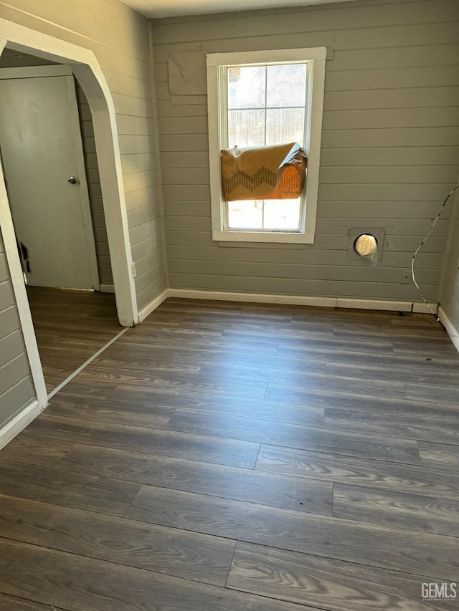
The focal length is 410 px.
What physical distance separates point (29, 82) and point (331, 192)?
9.55 ft

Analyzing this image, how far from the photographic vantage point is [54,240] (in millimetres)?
4191

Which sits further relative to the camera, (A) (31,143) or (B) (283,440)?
(A) (31,143)

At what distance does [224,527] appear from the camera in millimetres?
1628

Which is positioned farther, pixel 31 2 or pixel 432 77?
pixel 432 77

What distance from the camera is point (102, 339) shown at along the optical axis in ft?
10.6

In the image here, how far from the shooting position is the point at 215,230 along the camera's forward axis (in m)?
3.78

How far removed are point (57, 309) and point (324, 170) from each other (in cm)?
267

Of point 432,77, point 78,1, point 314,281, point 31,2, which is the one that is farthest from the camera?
point 314,281

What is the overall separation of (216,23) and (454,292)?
2808 millimetres

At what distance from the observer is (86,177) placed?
3900 mm

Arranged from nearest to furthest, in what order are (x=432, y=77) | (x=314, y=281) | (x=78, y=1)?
(x=78, y=1) < (x=432, y=77) < (x=314, y=281)

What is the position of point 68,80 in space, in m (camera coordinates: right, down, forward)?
(-1.43, -2.00, 3.65)

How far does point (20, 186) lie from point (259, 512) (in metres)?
3.85

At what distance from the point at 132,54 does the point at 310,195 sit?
1.77 metres

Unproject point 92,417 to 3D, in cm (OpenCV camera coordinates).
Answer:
(-77, 63, 231)

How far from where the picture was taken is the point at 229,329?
11.0 feet

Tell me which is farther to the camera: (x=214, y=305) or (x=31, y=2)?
(x=214, y=305)

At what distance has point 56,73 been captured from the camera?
12.0 feet

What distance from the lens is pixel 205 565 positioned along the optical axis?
58.4 inches

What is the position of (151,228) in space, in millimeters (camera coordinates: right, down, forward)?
(-697, -693, 3680)

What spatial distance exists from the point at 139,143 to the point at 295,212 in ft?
4.72

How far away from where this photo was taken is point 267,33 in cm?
319
